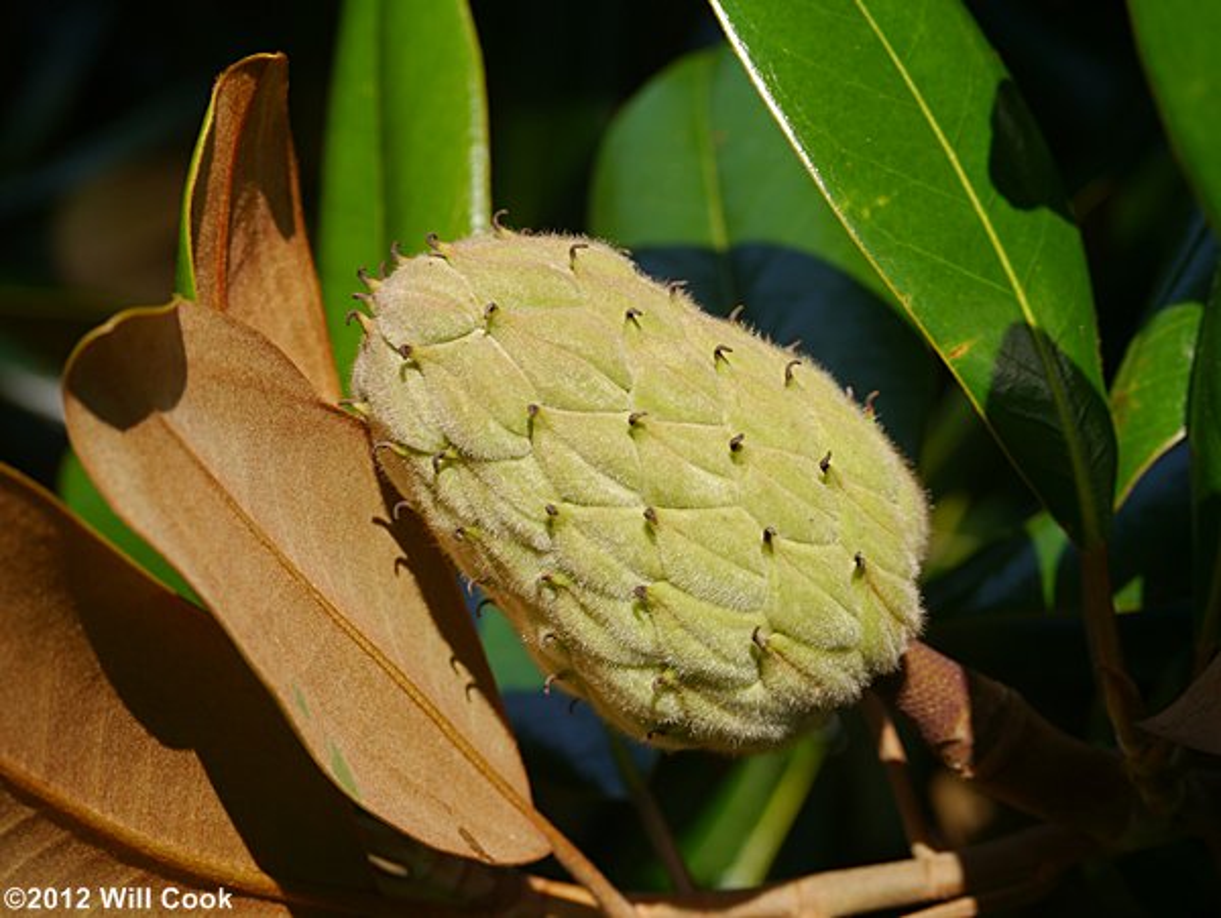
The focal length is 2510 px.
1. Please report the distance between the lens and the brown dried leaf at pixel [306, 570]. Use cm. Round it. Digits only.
31
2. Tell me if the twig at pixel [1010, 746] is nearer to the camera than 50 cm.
Yes.
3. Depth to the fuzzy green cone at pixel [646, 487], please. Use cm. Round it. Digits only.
31
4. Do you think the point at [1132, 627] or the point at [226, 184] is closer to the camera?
point at [226, 184]
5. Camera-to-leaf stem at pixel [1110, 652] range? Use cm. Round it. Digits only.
34
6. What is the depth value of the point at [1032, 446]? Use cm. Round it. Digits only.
35
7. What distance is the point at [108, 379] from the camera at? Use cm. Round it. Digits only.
29
